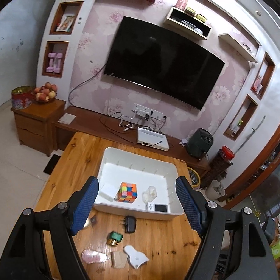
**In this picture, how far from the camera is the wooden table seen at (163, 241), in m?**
0.347 metres

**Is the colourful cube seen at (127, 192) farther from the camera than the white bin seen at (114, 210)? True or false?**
True

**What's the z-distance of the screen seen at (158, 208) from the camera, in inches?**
16.7 inches

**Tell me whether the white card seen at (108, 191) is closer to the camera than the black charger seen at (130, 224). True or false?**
False

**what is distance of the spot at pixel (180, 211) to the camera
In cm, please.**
39.8 centimetres

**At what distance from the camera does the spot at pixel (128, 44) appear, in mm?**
926 millimetres

